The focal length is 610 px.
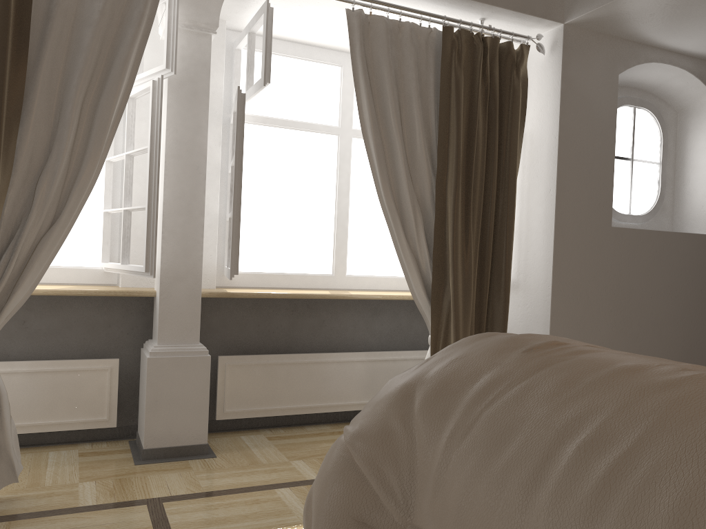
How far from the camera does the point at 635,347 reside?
11.6ft

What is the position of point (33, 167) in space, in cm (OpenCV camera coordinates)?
(-127, -39, 243)

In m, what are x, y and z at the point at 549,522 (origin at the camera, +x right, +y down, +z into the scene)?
(0.18, 0.24, 0.57)

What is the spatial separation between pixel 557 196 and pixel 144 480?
246cm

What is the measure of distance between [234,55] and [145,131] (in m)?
0.70

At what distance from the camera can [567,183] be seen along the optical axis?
3.29 m

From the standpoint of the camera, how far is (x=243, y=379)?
339 cm

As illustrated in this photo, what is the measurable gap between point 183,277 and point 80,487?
1.02m

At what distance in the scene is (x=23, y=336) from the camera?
3.04m

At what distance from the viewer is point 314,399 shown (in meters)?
3.57

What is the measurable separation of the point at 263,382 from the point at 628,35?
2798 millimetres

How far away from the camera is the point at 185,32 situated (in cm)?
297

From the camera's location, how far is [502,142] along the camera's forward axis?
3250mm

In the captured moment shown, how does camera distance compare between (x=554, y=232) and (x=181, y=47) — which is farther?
(x=554, y=232)

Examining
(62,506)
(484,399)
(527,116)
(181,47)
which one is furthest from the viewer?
(527,116)

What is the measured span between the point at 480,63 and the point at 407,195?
2.58ft

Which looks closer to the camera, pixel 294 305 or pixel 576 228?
pixel 576 228

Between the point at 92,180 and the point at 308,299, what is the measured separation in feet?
4.93

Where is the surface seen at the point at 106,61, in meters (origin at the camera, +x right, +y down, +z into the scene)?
(-1.02, -0.84, 2.54)

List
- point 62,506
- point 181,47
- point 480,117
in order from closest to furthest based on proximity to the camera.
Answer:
point 62,506 < point 181,47 < point 480,117

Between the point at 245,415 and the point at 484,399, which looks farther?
the point at 245,415

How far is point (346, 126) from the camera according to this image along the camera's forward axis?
12.6 ft

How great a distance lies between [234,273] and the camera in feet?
9.55
